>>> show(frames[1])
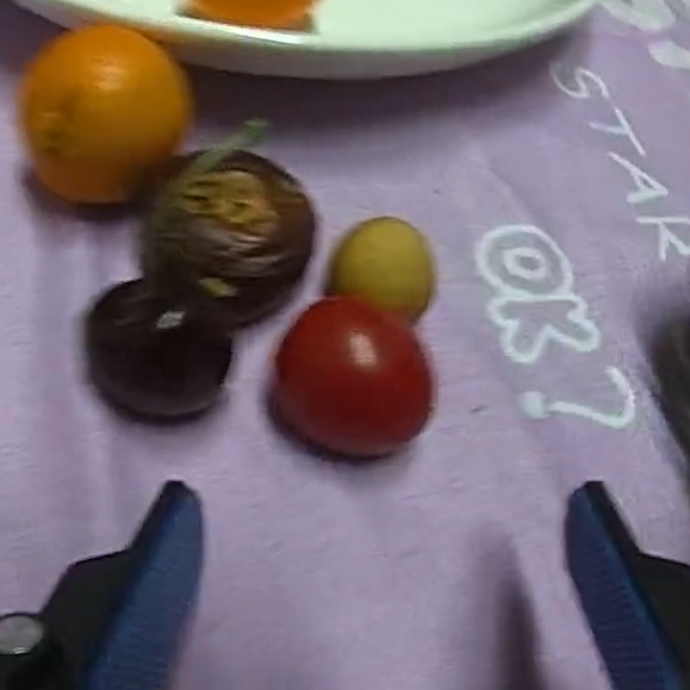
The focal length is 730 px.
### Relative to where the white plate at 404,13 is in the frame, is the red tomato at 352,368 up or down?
down

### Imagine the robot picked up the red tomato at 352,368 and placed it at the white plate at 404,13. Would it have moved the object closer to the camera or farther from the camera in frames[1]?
farther

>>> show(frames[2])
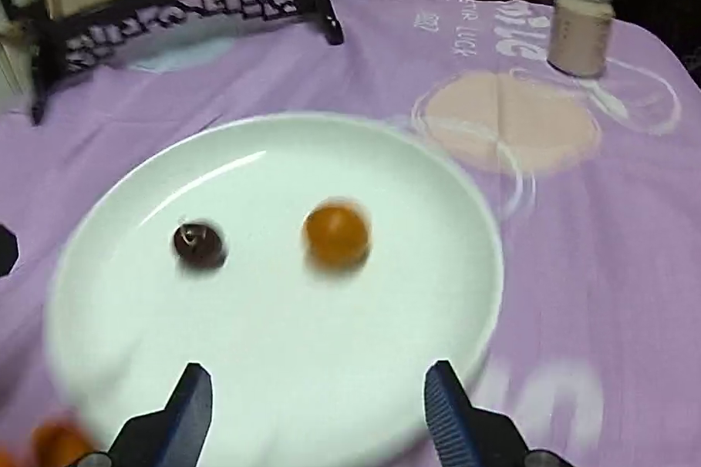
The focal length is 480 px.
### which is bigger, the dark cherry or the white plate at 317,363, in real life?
the white plate

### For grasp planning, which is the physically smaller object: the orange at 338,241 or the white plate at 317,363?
the orange

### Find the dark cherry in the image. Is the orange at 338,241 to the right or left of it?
right

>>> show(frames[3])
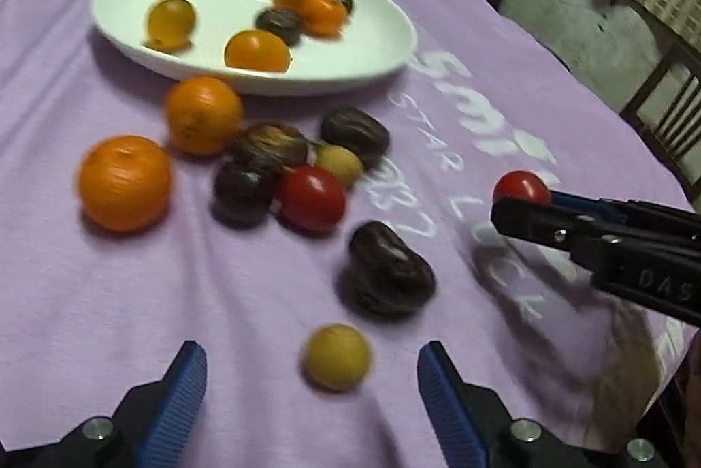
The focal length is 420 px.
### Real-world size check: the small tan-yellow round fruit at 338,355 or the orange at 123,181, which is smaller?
the small tan-yellow round fruit

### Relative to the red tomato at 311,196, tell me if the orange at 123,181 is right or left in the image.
left

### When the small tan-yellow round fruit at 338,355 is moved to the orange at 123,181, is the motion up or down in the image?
up

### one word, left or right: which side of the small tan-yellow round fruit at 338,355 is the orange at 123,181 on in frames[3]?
left

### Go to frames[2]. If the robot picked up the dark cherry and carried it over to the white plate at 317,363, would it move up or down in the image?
down

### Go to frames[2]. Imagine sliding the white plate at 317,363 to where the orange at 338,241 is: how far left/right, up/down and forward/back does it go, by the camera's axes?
right: 1.1 centimeters, then up: 6.2 centimeters, then forward: 1.7 centimeters

